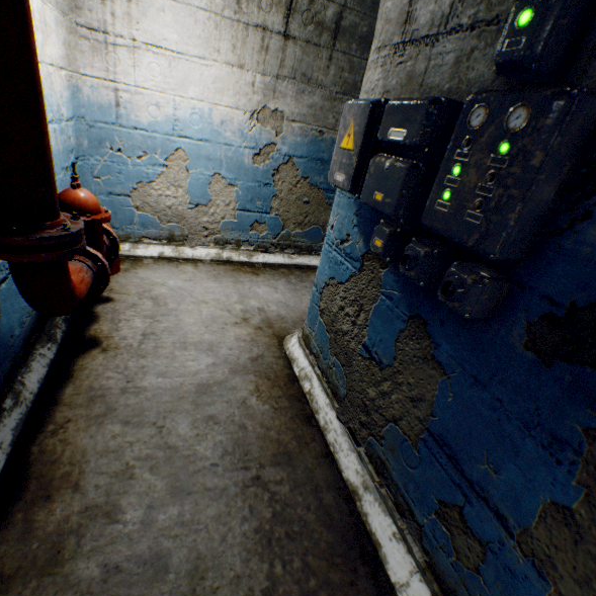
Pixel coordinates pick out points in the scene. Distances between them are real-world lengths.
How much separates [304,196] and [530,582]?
3.61 m

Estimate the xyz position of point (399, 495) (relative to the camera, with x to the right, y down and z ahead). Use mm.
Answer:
(435, 856, 1403)

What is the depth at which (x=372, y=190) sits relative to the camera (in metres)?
1.34

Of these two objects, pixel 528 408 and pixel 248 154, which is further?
pixel 248 154

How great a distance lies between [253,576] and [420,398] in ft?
3.12

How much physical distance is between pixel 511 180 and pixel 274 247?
3.38 m

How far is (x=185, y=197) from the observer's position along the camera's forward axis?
345 cm

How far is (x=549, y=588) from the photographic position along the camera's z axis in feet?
2.81

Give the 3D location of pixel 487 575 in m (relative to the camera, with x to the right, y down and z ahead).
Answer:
(0.59, 0.87, 1.02)

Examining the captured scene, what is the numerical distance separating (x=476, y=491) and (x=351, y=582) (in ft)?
2.20

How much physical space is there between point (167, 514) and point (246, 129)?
3.30m

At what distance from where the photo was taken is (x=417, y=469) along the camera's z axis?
1306mm

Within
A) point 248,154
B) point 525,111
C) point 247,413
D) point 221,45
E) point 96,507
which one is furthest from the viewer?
point 248,154

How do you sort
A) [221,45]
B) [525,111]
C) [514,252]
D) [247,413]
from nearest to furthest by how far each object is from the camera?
[525,111] < [514,252] < [247,413] < [221,45]

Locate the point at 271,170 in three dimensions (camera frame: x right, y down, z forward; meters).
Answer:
(-0.30, -1.41, 3.60)

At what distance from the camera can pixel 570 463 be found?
0.82 meters

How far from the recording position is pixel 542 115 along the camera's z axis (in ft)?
2.44

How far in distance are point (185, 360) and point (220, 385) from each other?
333 mm

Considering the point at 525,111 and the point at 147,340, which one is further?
the point at 147,340

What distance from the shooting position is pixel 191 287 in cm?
315

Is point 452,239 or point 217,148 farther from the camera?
point 217,148

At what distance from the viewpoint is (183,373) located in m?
2.11

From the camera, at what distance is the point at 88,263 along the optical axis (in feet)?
6.60
